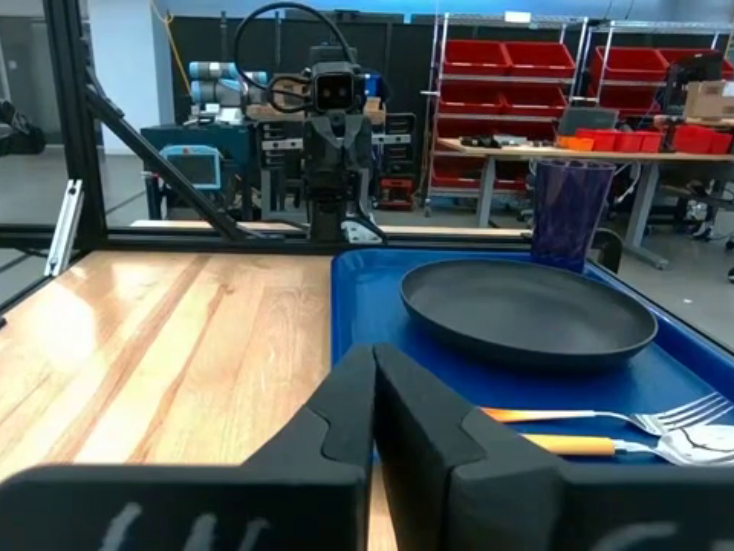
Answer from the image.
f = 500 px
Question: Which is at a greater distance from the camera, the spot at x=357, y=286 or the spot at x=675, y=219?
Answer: spot at x=675, y=219

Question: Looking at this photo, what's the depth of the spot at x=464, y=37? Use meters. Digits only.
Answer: 4.00

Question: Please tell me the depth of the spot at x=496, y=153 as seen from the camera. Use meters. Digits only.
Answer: 3.32

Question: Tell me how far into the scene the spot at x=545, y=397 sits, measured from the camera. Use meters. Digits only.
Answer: 0.44

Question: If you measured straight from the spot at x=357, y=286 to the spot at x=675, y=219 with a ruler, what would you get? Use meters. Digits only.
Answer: 4.71

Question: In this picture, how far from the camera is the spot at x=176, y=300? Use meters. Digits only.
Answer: 0.57

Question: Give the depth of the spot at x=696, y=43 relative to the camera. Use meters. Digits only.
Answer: 4.37

